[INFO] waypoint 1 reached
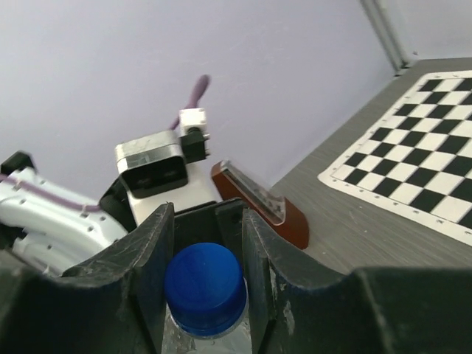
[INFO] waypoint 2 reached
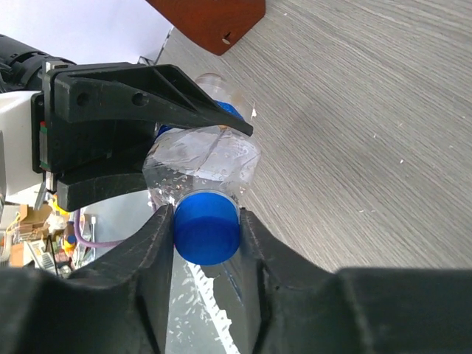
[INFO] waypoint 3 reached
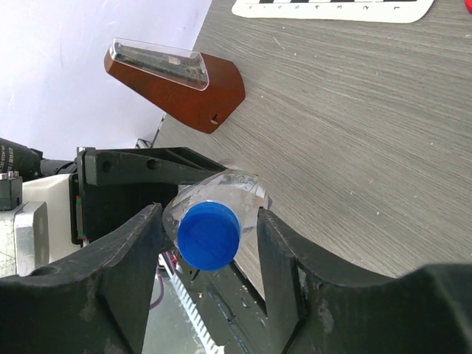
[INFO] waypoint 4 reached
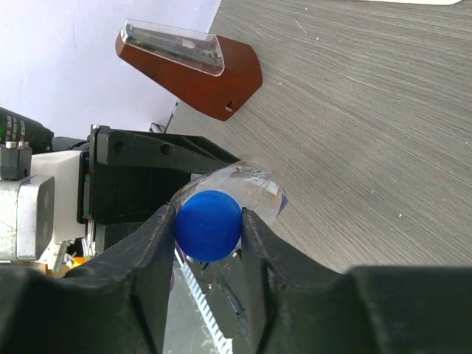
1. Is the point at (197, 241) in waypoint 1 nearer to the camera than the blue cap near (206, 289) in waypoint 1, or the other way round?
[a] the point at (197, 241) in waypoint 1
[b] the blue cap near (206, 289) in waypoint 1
[b]
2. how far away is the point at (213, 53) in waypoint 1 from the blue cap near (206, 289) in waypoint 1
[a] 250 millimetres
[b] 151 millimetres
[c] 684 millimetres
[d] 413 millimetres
[c]
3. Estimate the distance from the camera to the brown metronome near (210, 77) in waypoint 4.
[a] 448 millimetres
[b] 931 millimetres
[a]
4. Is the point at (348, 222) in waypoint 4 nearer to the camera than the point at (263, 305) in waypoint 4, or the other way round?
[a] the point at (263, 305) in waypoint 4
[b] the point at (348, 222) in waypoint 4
[a]
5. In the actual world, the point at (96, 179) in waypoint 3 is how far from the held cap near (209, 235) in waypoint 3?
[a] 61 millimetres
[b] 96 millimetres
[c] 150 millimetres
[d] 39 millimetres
[b]
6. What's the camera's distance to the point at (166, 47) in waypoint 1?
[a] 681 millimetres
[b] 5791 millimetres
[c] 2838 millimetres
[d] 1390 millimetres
[a]
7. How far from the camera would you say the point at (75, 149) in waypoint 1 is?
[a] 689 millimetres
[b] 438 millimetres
[a]
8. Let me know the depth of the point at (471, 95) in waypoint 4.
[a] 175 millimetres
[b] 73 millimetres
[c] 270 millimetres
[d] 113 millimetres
[c]
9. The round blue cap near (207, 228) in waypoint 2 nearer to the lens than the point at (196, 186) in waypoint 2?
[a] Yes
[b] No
[a]
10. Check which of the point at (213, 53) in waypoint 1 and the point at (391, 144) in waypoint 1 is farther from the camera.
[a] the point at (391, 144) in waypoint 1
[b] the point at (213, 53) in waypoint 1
[b]
